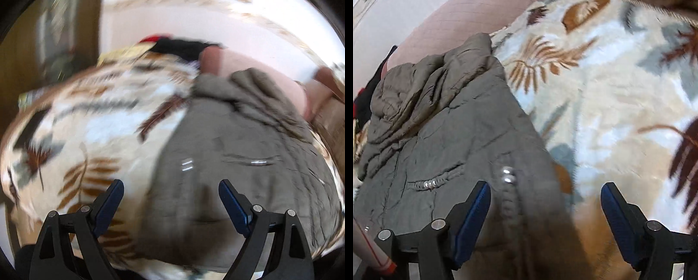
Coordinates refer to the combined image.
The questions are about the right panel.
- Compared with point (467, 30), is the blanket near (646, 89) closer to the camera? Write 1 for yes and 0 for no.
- 1
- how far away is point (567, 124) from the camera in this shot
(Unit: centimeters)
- The camera is 19.0 centimeters from point (567, 124).
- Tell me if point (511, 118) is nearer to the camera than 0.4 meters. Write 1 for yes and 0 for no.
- 1
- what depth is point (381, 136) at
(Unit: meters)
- 0.349 meters or so.
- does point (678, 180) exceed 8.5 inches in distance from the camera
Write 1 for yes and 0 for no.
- 0
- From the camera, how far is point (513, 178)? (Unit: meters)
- It's about 0.149 meters away.
